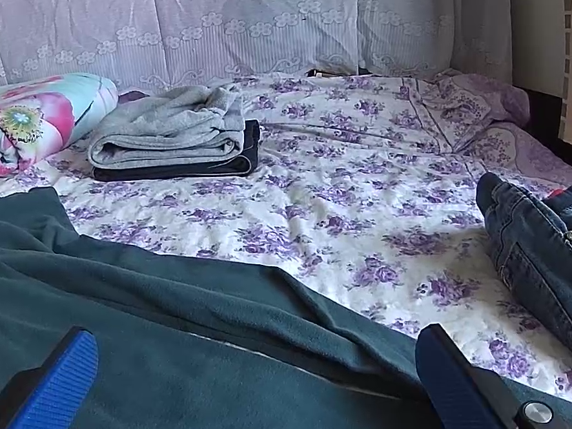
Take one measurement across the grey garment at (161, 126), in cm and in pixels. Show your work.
Actual span ≈ 22.6 cm
Edges: (92, 132), (244, 121)
Apparent span = sqrt((244 - 92)^2 + (132 - 121)^2) = 152 px
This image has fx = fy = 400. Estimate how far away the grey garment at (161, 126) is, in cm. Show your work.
Depth = focal length * actual span / apparent span = 400 * 22.6 / 152 = 59.5 cm
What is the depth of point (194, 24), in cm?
83.6
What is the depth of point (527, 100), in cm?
71.0
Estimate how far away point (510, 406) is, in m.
0.066
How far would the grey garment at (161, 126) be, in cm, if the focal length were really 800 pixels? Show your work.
Depth = focal length * actual span / apparent span = 800 * 22.6 / 152 = 118.9 cm
